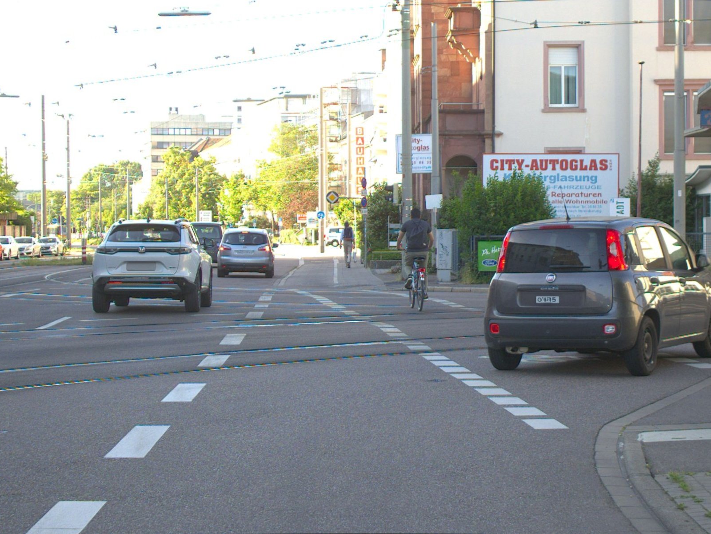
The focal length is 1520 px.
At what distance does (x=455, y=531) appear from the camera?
24.4ft

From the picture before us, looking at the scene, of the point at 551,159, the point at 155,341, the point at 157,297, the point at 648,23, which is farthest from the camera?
the point at 648,23

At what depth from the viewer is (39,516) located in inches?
306

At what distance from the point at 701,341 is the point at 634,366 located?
6.31ft

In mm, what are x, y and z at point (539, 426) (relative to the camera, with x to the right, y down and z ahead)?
(1343, 1153, 11128)

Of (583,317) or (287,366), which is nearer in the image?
(583,317)

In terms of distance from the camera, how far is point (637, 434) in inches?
424

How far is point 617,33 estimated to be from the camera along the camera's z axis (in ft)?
182

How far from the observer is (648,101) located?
5489cm

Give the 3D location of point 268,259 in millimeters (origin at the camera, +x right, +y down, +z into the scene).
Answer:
(-2829, -257, 49390)

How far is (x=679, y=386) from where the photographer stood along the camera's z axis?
13.7 metres

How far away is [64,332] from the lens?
21.8 meters

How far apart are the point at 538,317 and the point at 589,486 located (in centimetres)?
560

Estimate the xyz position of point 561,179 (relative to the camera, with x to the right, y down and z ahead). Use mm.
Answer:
(6514, -2766, 48261)

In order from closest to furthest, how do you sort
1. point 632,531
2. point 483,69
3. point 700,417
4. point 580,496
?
point 632,531 → point 580,496 → point 700,417 → point 483,69

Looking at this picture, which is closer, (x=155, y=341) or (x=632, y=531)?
(x=632, y=531)

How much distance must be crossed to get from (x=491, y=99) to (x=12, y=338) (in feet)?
132

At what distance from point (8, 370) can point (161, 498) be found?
7856 millimetres

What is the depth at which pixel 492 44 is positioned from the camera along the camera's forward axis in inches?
2252

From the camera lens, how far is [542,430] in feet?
35.7

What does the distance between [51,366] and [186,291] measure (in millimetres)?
8334

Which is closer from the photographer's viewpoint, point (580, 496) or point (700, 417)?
point (580, 496)

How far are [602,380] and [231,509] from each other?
7055 mm
